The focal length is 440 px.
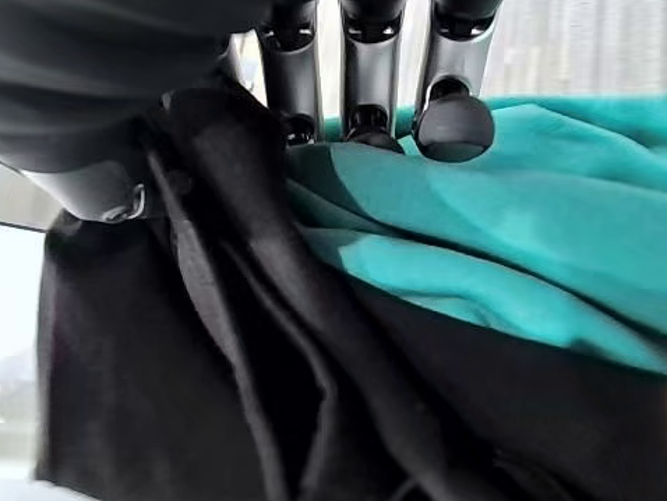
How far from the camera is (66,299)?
106 mm

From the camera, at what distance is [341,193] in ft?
0.32

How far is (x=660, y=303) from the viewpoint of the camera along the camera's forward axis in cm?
8.4

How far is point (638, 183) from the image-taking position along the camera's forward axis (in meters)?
0.10

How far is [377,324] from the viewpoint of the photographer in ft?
0.29

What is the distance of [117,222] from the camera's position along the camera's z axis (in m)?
0.10

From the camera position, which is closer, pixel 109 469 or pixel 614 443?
pixel 614 443

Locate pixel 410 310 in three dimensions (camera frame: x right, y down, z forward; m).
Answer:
(0.015, 0.012, 0.087)

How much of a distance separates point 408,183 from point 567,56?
3.319ft

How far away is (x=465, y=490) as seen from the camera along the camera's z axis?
0.08 meters

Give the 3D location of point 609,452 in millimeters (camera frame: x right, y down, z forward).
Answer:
(46, 34, 76)

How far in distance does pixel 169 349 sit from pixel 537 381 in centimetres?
7.9

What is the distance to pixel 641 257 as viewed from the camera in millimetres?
88

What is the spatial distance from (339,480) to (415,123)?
77 mm

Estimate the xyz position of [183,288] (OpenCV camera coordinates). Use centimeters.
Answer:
(-3.6, 0.9, 10.4)

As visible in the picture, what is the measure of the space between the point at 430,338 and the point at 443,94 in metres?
0.05

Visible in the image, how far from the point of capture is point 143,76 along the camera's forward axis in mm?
74

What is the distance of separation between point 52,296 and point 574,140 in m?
0.13

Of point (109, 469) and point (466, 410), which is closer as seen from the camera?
point (466, 410)

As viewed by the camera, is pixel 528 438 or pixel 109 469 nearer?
pixel 528 438

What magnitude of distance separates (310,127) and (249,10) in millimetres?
38
